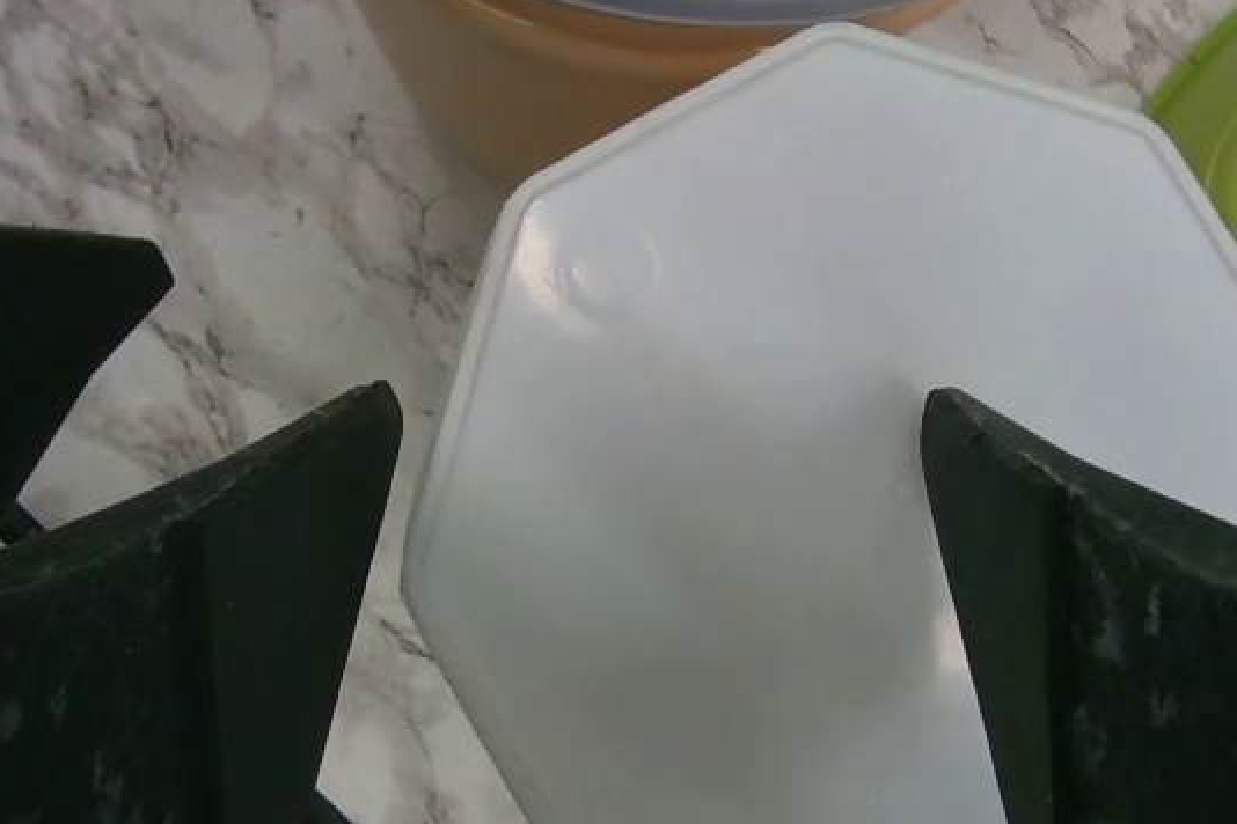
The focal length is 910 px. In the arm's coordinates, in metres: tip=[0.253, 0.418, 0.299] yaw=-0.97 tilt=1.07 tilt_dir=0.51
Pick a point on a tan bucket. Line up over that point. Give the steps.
Tan bucket: at (520, 77)
Spot straight below the gripper: (652, 412)
Error right in the picture ~ -0.025 m
Error up in the picture ~ 0.090 m
Picture right, in the arm's axes = (cos(yaw), sin(yaw)) = (cos(-0.97), sin(-0.97)) = (0.565, -0.825)
Picture up, in the arm's axes = (-sin(yaw), cos(yaw)) = (0.825, 0.565)
Move = error right * picture right + error up * picture up = -0.025 * (0.565, -0.825) + 0.090 * (0.825, 0.565) = (0.060, 0.071) m
Goal = tip + move = (0.253, 0.418) + (0.060, 0.071) = (0.313, 0.489) m
Length of the move = sqrt(0.060**2 + 0.071**2) = 0.093 m
Lined up before the move (within 0.02 m)? 0.093 >= 0.02, so no
